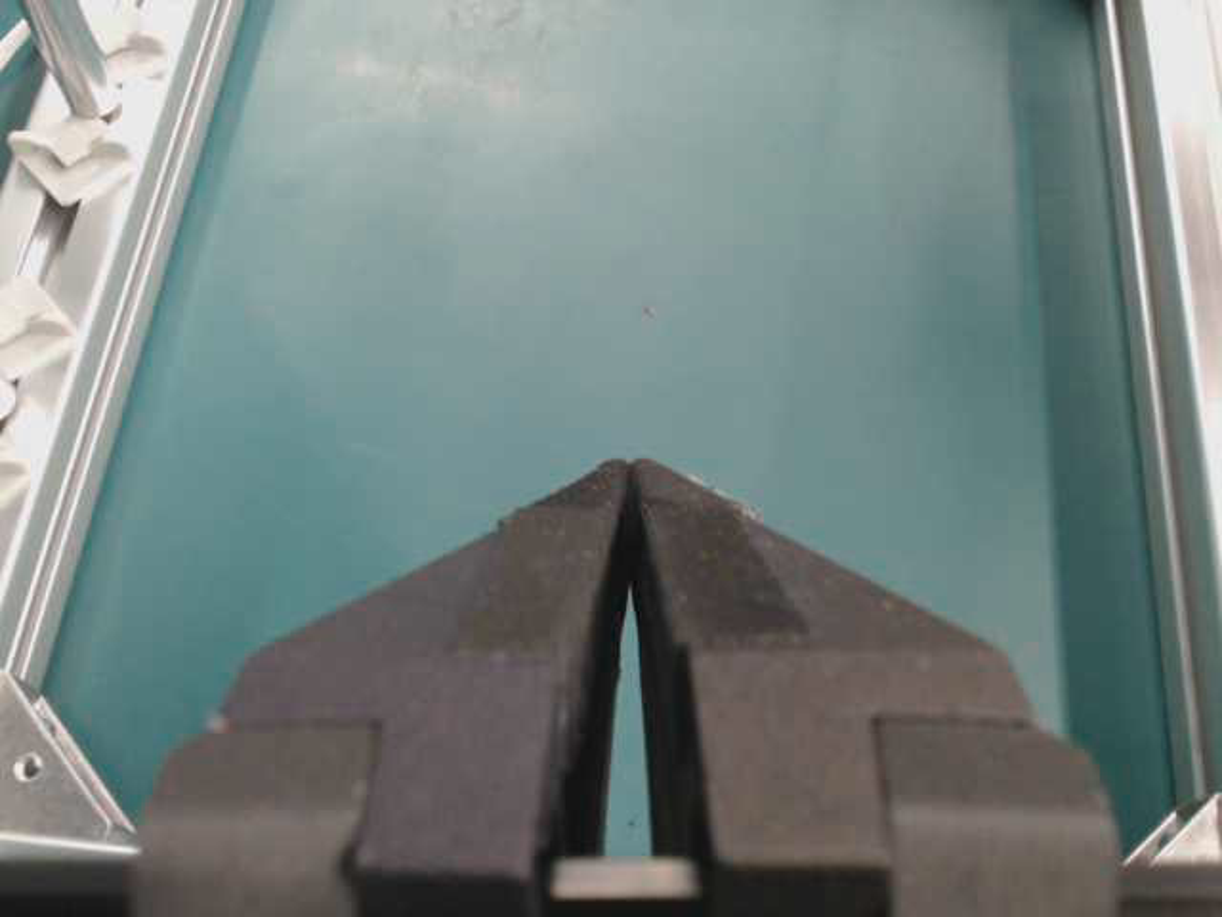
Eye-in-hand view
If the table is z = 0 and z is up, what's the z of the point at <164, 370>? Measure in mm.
0mm
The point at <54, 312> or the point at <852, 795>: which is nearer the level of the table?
the point at <54, 312>
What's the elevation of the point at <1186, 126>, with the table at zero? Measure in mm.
22mm
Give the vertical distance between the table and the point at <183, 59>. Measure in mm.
25mm
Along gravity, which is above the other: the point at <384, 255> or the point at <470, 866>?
the point at <470, 866>
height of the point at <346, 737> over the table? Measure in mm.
192mm
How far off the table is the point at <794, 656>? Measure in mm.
187mm
